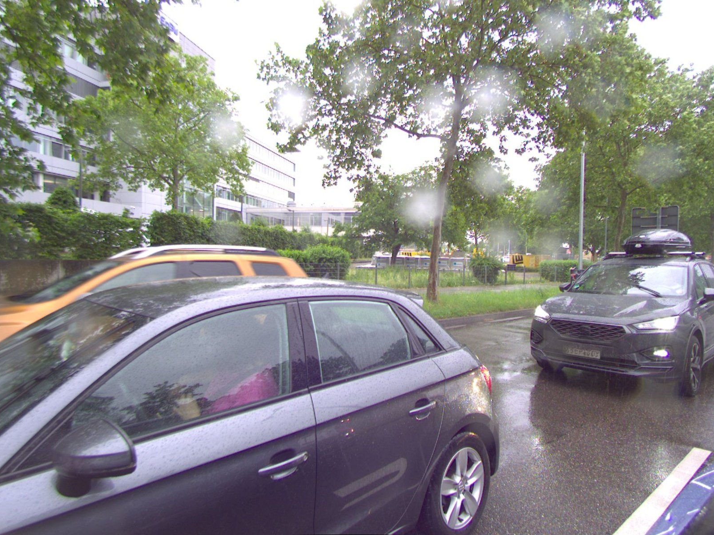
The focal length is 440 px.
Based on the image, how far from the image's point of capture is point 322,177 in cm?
1416

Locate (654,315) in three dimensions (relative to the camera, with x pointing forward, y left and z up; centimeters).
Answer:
(511, -339, -53)

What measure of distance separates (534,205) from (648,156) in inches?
274

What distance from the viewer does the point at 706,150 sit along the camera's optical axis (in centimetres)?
2044

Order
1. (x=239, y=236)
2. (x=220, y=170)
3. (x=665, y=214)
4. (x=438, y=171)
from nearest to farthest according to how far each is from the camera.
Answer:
(x=438, y=171)
(x=239, y=236)
(x=665, y=214)
(x=220, y=170)

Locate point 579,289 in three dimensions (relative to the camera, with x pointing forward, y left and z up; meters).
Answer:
(6.66, -3.32, -0.31)

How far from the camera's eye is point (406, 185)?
35672 mm

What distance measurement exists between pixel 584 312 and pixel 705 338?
4.87 ft

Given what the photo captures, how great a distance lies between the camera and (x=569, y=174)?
23836 millimetres

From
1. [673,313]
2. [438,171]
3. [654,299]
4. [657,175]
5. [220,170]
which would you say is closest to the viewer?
[673,313]

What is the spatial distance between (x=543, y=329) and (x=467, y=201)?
10.6m

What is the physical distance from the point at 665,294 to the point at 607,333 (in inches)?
40.6

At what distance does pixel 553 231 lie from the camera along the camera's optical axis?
46.4 meters

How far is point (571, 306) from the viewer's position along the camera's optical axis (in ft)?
18.6

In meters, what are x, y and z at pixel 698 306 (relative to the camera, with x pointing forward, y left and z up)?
(5.47, -4.16, -0.46)

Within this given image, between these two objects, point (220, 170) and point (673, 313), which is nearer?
point (673, 313)

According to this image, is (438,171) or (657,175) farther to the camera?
(657,175)

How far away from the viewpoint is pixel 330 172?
13.8 metres

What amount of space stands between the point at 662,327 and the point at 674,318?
22 centimetres

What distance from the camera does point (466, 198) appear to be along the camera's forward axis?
16.1 meters

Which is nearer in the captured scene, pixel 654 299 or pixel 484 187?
pixel 654 299

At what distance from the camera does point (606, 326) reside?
5.36 m

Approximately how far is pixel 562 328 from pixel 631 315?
0.80 metres
